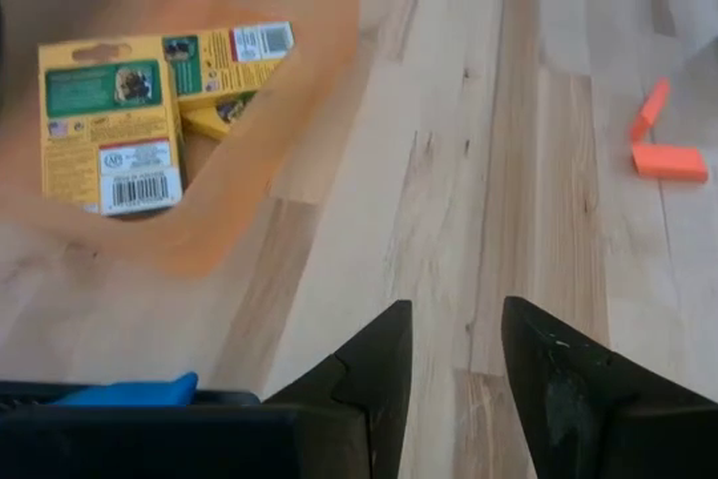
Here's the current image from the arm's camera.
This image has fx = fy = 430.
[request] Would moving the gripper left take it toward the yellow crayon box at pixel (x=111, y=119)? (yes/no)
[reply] yes
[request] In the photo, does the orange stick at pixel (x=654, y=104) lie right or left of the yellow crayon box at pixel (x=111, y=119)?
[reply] right
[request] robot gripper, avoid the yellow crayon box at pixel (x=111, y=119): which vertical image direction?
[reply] down
